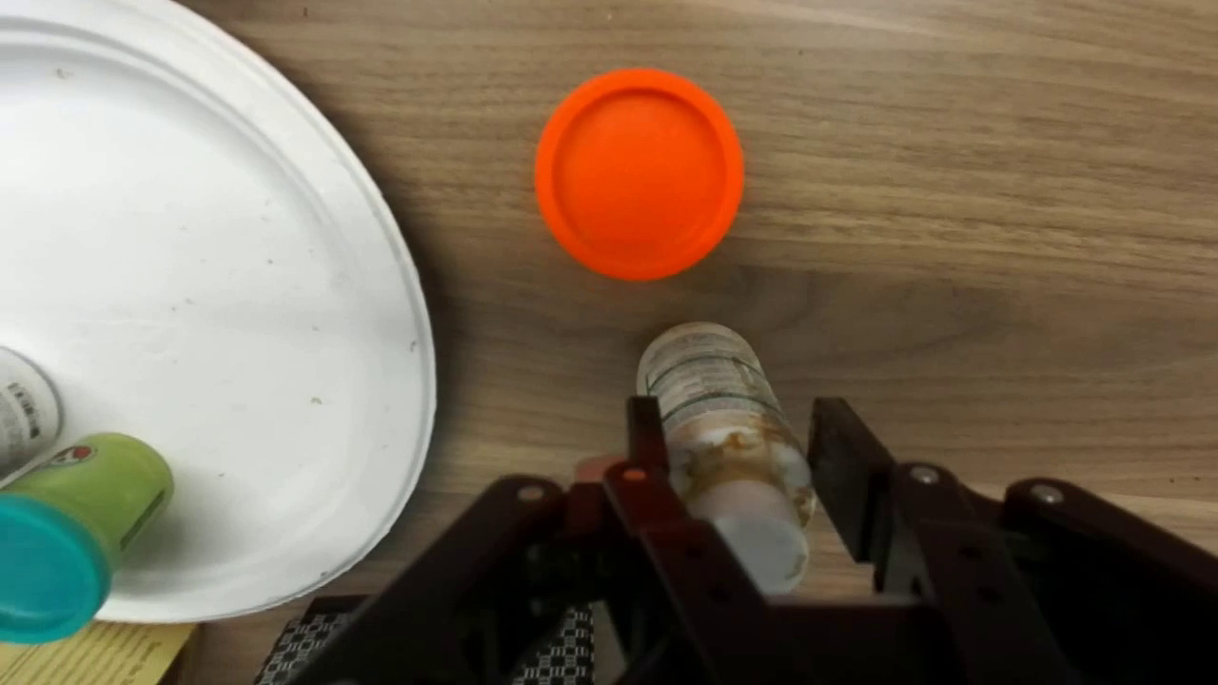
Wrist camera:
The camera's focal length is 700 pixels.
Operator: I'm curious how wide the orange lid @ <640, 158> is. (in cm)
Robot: 5.0 centimetres
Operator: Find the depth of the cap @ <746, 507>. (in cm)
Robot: 14.3 centimetres
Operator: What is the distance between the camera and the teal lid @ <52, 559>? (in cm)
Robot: 20.4 centimetres
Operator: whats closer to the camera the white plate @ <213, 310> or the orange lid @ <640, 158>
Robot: the orange lid
